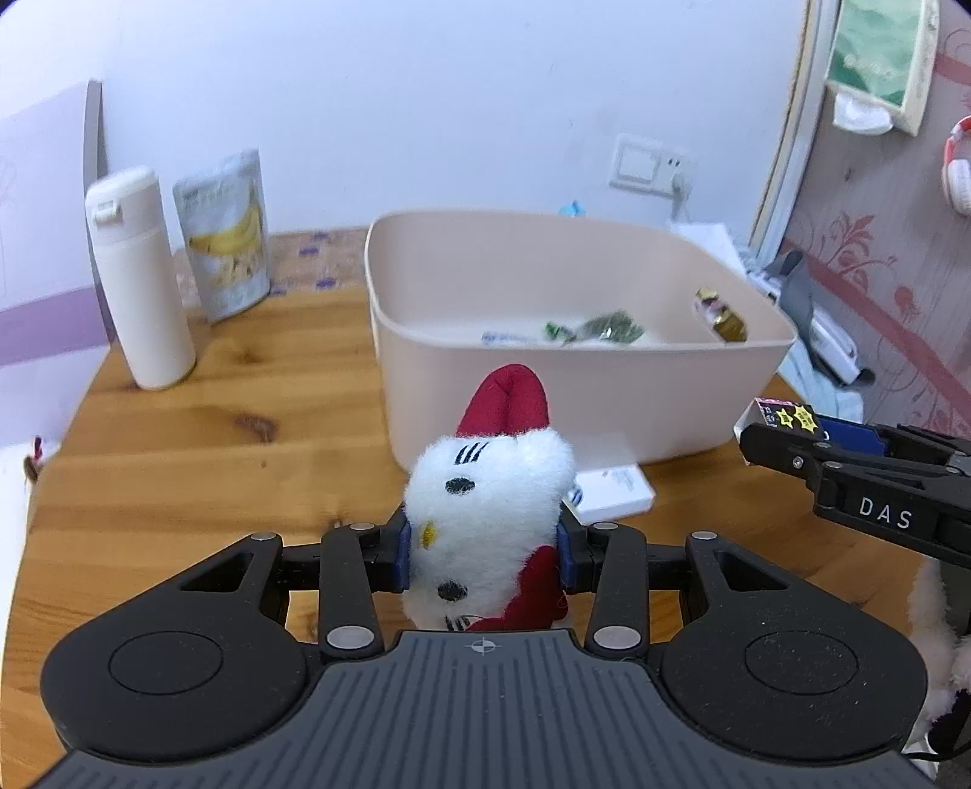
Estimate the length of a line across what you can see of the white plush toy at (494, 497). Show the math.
Actual size ≈ 4.3 cm
Opposite edges: (404, 496), (561, 498)
Apparent size = √((561 − 404)² + (498 − 496)²) = 157 px
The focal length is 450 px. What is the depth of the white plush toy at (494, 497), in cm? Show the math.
Depth = focal length × actual size ÷ apparent size = 450 × 4.3 ÷ 157 = 12.3 cm
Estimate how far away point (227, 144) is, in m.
0.46
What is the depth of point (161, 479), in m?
0.25
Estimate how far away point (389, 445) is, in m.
0.30
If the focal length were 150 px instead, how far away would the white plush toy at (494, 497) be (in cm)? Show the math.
Depth = focal length × actual size ÷ apparent size = 150 × 4.3 ÷ 157 = 4.1 cm
